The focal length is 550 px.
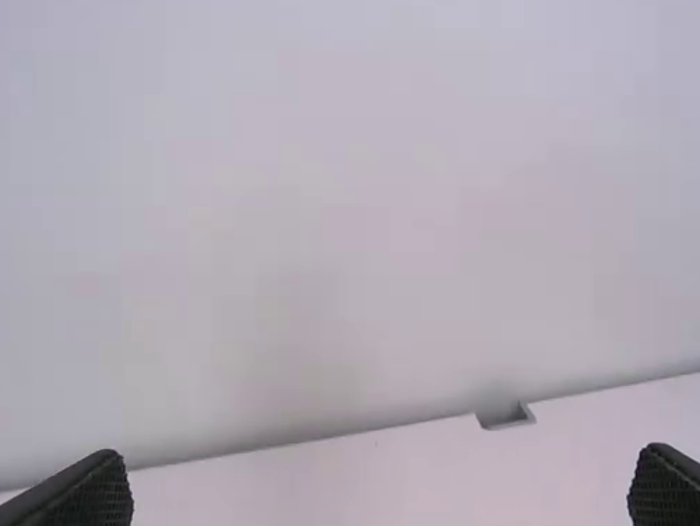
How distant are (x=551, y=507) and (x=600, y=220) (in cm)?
30.3

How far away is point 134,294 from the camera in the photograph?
1.730 ft

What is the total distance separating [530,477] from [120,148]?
0.502 m

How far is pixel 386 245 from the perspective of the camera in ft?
1.806

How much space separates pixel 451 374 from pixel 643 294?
25.1 cm

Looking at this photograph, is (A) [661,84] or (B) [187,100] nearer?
(B) [187,100]

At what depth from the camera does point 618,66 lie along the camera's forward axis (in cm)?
51.3

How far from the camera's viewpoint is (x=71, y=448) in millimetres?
588

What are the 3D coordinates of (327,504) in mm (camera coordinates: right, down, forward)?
(-22, 240, 535)

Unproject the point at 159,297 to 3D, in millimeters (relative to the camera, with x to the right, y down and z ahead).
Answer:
(-182, 33, 532)

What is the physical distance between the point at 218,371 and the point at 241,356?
0.029 metres

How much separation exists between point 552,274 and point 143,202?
42.9 centimetres

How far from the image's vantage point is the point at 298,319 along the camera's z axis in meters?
0.569

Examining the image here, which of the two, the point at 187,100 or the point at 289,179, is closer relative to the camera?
the point at 187,100

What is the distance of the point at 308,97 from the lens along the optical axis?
47.9 centimetres

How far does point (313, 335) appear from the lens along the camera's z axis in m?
0.580

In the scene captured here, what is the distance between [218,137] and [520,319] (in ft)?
1.251

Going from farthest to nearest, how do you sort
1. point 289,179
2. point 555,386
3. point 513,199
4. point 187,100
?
point 555,386 > point 513,199 > point 289,179 > point 187,100

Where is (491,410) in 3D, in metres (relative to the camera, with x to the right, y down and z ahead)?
(0.177, 0.185, 0.670)

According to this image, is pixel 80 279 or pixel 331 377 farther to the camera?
pixel 331 377

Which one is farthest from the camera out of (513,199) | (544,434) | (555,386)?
(555,386)

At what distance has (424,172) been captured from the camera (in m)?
0.525

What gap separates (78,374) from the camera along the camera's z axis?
1.812ft
